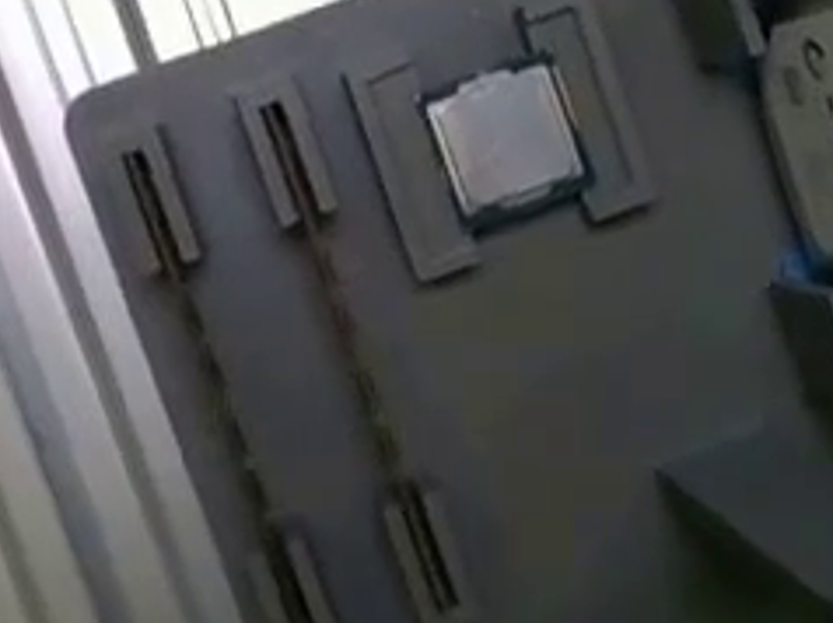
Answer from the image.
> Which way does the holder seen at (589,407) travel if it's shoved inward, toward the photo's middle, right or left?
left
> In photo terms, if a rope tied to the holder seen at (589,407) is pulled rightwards, does the holder seen at (589,407) move toward the centre or away from the centre?
away from the centre
